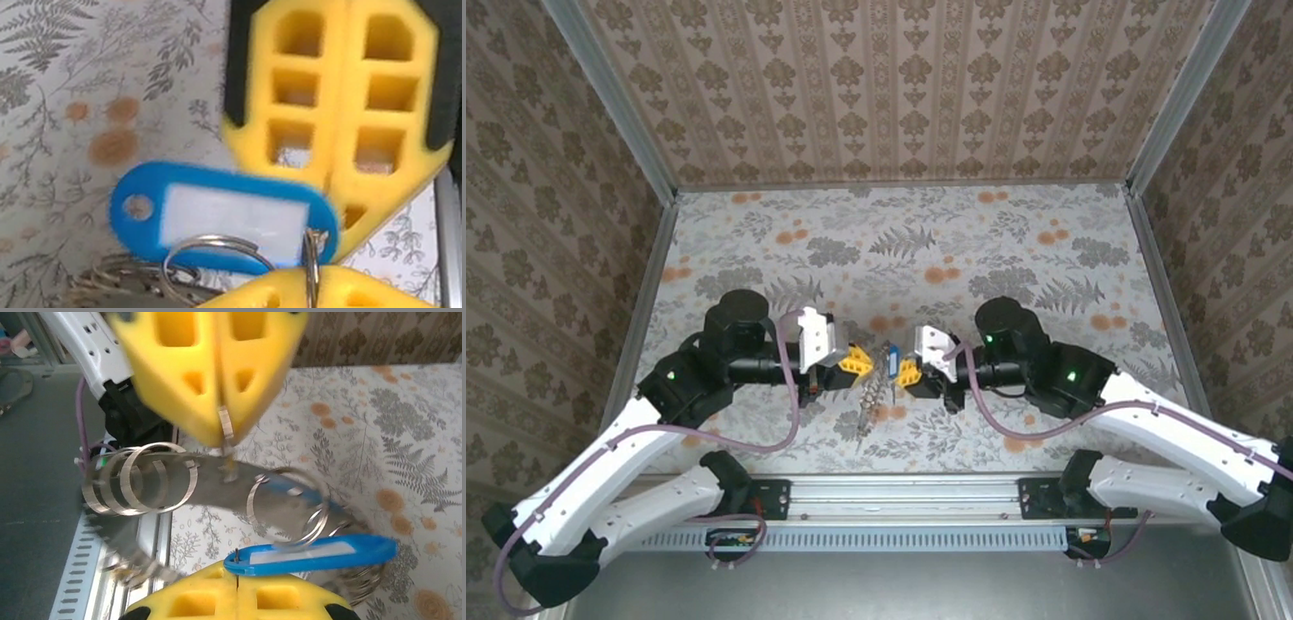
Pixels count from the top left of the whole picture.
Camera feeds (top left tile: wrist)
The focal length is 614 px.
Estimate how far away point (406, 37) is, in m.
0.131
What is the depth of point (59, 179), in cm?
47.3
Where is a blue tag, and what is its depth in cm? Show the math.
Position in the image: (223, 208)
Edges: (218, 270), (229, 172)
Span in the image = sqrt((229 - 218)^2 + (270 - 172)^2) = 99 px
True span ≈ 2.0 cm
Distance from the camera = focal length * true span / span in the image = 614 * 2.0 / 99 = 12.4 cm
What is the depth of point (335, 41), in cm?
13.0
